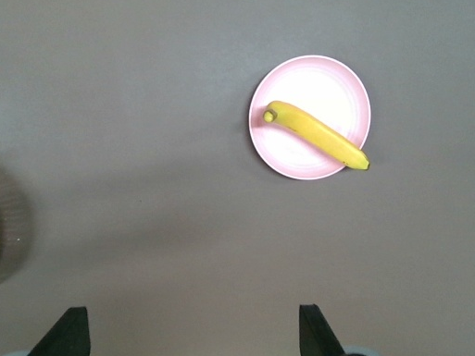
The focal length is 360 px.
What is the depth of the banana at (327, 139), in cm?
56.7
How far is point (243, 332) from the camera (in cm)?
66.6
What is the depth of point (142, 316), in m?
0.653
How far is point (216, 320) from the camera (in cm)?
65.9
